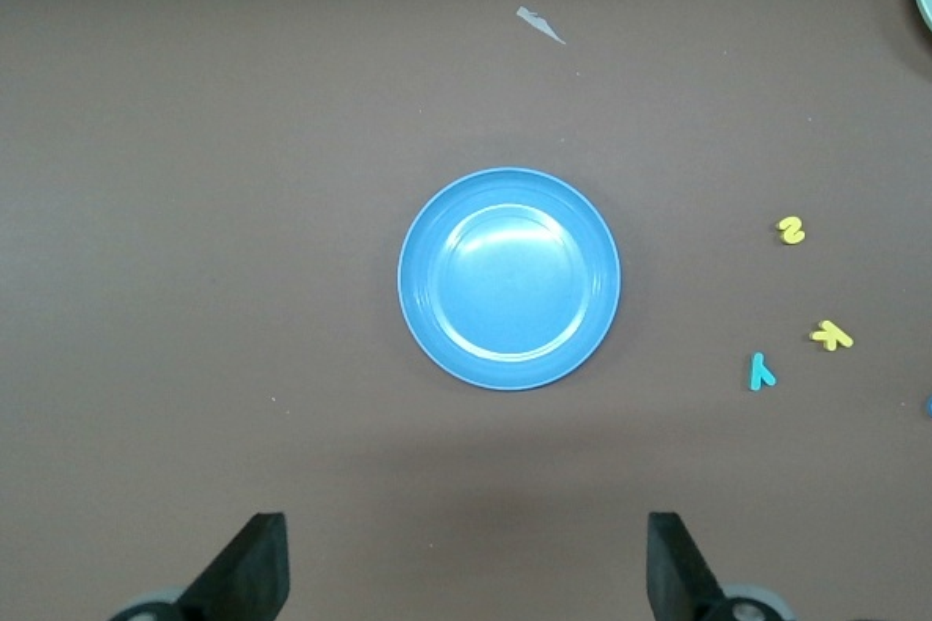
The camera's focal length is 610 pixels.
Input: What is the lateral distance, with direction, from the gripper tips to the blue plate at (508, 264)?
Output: 0.010 metres to the right
